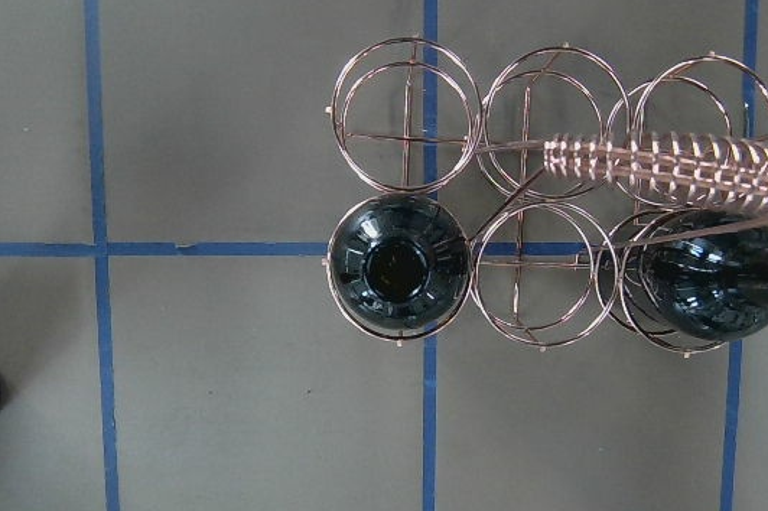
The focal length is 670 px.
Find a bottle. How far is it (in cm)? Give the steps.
Pixel: (718, 286)
Opposite edges: (741, 231), (754, 332)
Size in the image = sqrt((754 - 741)^2 + (332 - 231)^2) = 102 px
Real size ≈ 5.4 cm
Distance from the camera = focal length * real size / size in the image = 670 * 5.4 / 102 = 35.5 cm
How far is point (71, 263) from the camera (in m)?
0.494
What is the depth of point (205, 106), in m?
0.485
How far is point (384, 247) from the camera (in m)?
0.248
